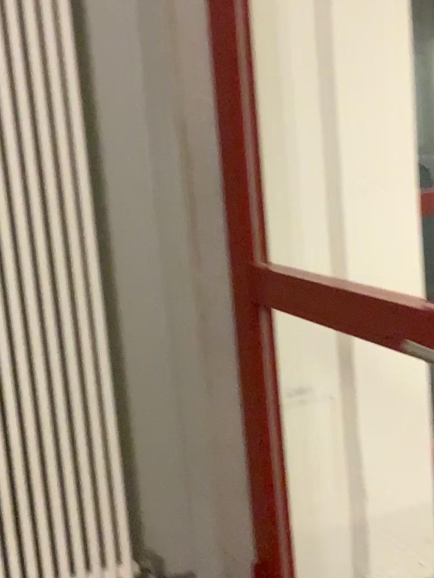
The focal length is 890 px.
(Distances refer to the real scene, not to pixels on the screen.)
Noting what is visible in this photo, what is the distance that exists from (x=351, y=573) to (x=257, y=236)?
118 cm

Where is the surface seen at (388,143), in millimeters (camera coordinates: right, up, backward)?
(482, 408, -2531)

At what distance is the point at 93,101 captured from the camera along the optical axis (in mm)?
2507

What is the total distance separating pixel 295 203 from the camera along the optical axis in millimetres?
2490

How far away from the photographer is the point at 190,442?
2.66 metres

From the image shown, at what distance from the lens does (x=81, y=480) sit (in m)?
2.53

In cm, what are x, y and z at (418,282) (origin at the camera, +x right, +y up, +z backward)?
(61, 2, -274)

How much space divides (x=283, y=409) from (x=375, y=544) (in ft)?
1.74

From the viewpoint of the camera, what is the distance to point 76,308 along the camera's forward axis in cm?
247

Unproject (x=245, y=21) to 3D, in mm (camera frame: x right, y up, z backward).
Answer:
(66, 627, -2089)

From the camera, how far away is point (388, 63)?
2.50 m

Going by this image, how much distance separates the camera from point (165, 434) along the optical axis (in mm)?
2710

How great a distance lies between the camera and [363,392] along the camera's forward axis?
8.57ft

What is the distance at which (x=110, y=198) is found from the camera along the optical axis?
2.58 m
